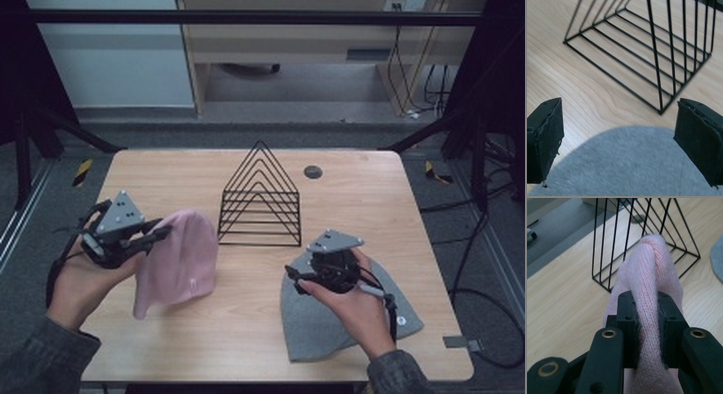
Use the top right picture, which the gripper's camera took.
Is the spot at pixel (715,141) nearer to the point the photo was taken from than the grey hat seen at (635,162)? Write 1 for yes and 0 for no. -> 1
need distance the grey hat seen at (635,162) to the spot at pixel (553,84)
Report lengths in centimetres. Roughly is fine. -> 15 centimeters
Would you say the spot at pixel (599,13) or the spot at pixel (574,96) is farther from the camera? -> the spot at pixel (599,13)
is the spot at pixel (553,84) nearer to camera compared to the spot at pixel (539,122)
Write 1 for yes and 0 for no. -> 0
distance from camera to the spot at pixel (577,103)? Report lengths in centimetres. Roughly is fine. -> 22 centimeters
